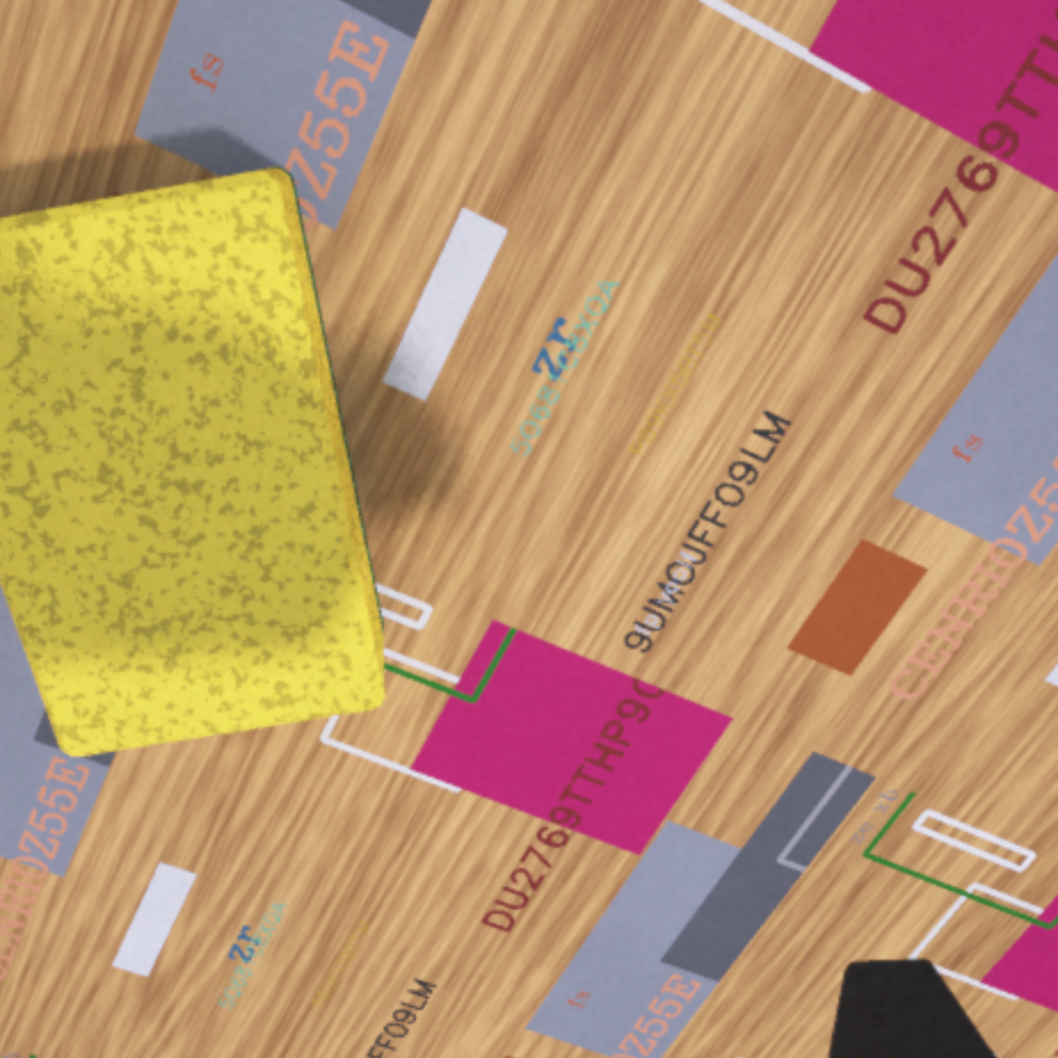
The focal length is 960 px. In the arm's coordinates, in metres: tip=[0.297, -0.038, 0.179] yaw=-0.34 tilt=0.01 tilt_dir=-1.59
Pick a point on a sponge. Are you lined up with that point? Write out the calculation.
Sponge: at (154, 455)
Where the gripper would land: (392, 563)
Error right in the picture ≈ -0.042 m
Error up in the picture ≈ 0.037 m
Picture right, in the arm's axes = (cos(yaw), sin(yaw)) = (cos(-0.34), sin(-0.34)) = (0.943, -0.333)
Picture up, in the arm's axes = (-sin(yaw), cos(yaw)) = (0.333, 0.943)
Move = error right * picture right + error up * picture up = -0.042 * (0.943, -0.333) + 0.037 * (0.333, 0.943) = (-0.027, 0.049) m
Goal = tip + move = (0.297, -0.038) + (-0.027, 0.049) = (0.270, 0.011) m
Length of the move = sqrt((-0.027)^2 + 0.049^2) = 0.056 m
Lined up (within 0.02 m)? 0.056 >= 0.02, so no
